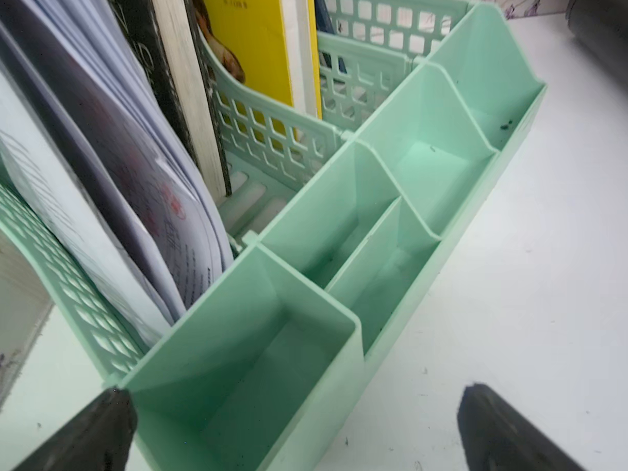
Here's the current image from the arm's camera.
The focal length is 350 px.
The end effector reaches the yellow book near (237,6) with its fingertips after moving 4.3cm left, 9.5cm up and 22.2cm forward.
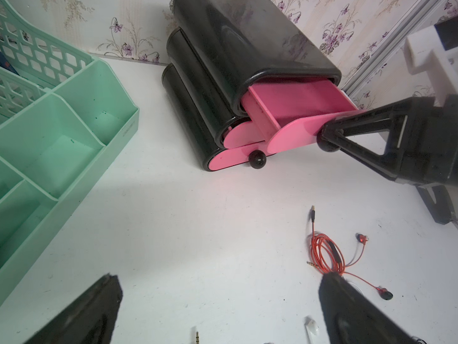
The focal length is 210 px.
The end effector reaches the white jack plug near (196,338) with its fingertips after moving 2.6cm left, 17.1cm down and 6.2cm forward.
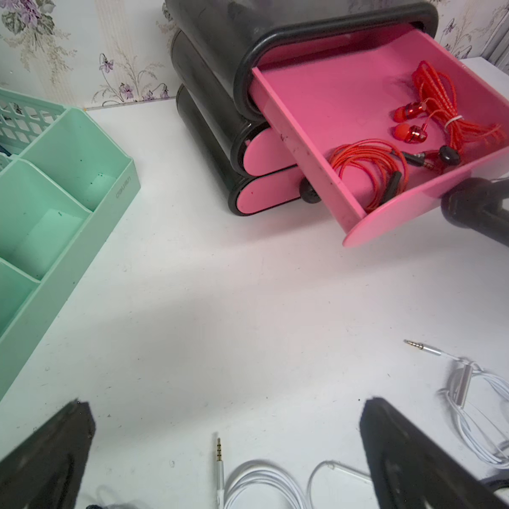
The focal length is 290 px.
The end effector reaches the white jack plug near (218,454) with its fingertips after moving 0.7cm left, 14.4cm down and 6.9cm forward.
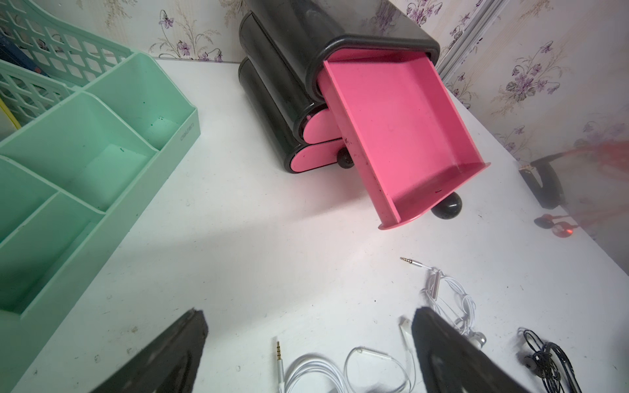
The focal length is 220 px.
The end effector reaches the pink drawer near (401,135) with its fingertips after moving 10.6cm right, 2.8cm up and 19.7cm forward.
